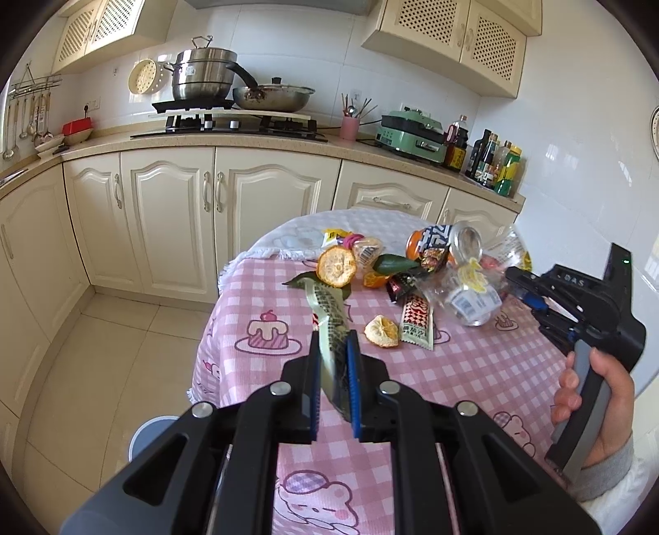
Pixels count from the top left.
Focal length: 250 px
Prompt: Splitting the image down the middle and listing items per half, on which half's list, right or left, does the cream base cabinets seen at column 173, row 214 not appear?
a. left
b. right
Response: b

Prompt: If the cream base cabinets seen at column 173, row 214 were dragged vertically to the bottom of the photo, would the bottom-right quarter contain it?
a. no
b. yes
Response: a

